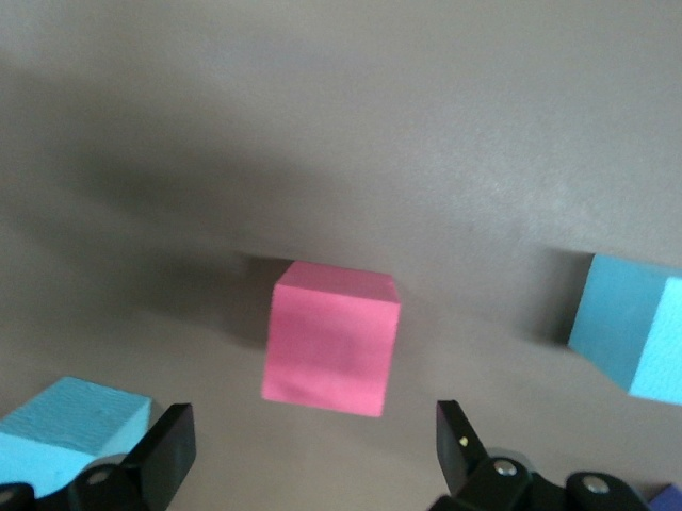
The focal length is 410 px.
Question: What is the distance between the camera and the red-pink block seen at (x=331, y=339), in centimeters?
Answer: ~20cm.

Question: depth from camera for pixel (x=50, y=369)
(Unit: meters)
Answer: ~0.27m.

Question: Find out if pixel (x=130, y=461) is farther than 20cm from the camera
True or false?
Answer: False.

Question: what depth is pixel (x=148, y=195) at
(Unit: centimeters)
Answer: ~25cm.

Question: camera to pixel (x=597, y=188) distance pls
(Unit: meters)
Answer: ~0.24m.

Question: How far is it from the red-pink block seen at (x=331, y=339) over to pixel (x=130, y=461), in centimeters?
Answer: ~10cm.

